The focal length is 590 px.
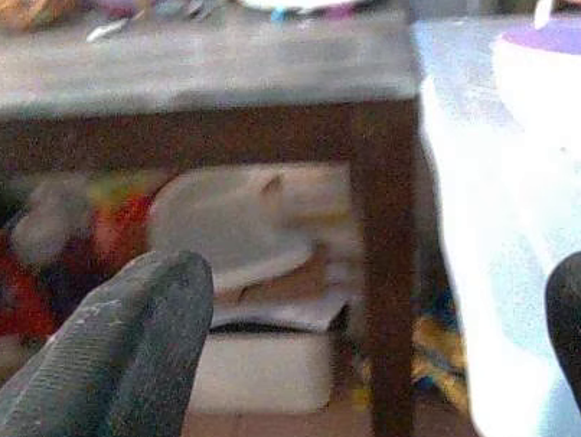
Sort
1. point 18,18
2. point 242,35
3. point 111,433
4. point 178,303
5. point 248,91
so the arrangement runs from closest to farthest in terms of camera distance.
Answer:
point 111,433 → point 178,303 → point 248,91 → point 242,35 → point 18,18

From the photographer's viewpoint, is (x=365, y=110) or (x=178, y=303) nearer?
(x=178, y=303)

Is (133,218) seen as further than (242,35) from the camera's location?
Yes

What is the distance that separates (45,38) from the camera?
0.943 metres

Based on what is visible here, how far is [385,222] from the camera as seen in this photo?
661 millimetres

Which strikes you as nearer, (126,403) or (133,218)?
(126,403)

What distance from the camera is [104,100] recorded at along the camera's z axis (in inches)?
24.14

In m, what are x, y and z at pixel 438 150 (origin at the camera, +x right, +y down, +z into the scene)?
(0.104, -0.048, 0.407)

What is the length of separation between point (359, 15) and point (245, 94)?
1.243ft

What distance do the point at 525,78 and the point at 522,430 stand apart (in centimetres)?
22.2

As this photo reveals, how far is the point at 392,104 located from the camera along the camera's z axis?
0.589 metres

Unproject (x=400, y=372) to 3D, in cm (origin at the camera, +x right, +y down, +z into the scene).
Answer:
(15.0, 21.1, 78.1)

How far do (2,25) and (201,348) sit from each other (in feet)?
3.494

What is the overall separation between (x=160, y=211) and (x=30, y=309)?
1.038 feet

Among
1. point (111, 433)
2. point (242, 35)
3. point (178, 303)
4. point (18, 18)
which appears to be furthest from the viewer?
point (18, 18)

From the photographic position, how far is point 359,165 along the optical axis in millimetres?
631

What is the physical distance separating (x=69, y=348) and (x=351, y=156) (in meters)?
0.577

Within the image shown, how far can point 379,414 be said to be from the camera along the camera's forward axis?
824 mm

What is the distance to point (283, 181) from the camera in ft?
3.922

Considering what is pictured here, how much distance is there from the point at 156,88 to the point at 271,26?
0.314m

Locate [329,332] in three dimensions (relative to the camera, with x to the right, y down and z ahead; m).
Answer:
(0.068, 0.198, 1.008)

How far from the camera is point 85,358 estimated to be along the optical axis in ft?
0.220

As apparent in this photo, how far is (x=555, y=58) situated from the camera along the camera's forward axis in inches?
12.43
